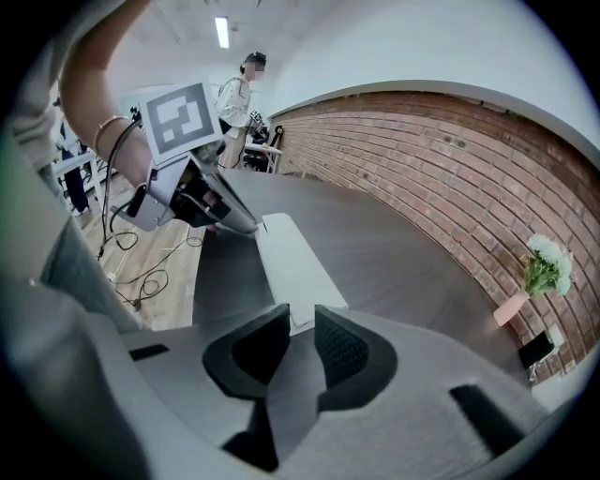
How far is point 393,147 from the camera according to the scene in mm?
647

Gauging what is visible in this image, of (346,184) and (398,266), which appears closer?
(398,266)

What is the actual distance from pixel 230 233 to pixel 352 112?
1.287m

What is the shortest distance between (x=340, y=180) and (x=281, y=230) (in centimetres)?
102.5

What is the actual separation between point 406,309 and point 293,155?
217.8cm

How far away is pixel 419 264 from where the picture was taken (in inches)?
11.49

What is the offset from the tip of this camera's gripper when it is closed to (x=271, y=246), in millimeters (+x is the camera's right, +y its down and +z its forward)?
(-32, -39, 74)

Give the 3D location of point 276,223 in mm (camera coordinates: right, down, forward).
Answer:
(-39, -18, 211)

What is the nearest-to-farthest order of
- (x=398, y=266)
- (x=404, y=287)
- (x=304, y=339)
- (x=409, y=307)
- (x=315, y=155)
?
1. (x=304, y=339)
2. (x=409, y=307)
3. (x=404, y=287)
4. (x=398, y=266)
5. (x=315, y=155)

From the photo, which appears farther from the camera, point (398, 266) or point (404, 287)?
point (398, 266)

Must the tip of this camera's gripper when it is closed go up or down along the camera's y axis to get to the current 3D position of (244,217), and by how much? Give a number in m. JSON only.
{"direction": "up", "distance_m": 0.077}

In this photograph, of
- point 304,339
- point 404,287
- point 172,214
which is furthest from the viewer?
point 404,287

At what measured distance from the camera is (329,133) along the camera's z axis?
3.810ft

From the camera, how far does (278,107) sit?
220.3cm

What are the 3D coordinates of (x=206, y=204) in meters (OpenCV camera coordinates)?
(-0.113, -0.037, 0.149)

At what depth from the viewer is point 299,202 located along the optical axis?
0.384 m

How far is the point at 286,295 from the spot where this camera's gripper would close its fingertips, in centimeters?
3.3

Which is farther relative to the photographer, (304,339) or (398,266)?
(398,266)

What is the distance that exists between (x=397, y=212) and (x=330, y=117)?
3.767 ft

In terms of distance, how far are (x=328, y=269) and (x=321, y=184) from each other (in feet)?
1.695

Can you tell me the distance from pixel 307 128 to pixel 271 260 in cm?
195.7

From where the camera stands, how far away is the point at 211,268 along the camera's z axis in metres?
0.153

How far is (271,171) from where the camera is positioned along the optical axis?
2.171 metres

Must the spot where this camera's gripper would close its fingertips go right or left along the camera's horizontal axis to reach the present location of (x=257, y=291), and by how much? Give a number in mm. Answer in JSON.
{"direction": "left", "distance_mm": 43}

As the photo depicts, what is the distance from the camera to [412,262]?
29.0 centimetres

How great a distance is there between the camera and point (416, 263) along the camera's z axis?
292 millimetres

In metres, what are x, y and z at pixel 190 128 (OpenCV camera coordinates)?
(-0.104, -0.100, 0.093)
